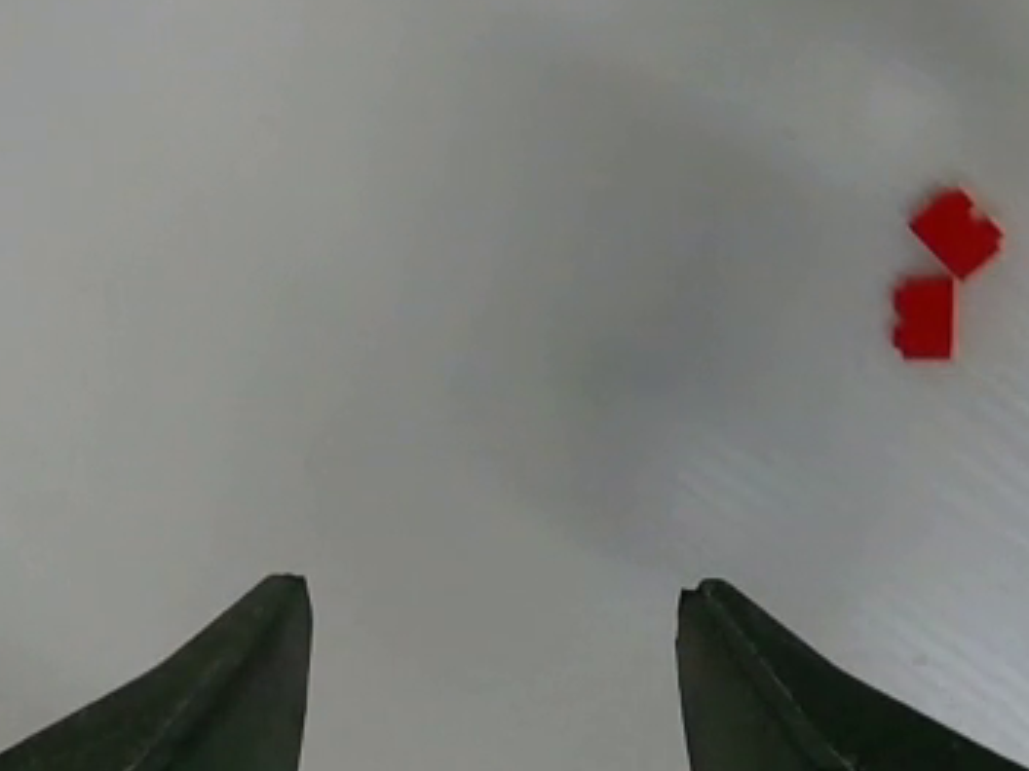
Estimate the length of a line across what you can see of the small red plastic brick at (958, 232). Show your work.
Physical size: about 1.6 cm
Opposite edges: (929, 200), (984, 261)
Size in pixels = sqrt((984 - 929)^2 + (261 - 200)^2) = 82 px
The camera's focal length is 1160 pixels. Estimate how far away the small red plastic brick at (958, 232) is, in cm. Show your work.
Distance from the camera = focal length * physical size / size in pixels = 1160 * 1.6 / 82 = 22.6 cm
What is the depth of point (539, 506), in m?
0.282
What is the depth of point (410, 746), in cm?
32.1
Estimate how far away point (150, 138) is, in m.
0.292
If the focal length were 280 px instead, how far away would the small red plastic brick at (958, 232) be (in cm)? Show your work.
Distance from the camera = focal length * physical size / size in pixels = 280 * 1.6 / 82 = 5.5 cm
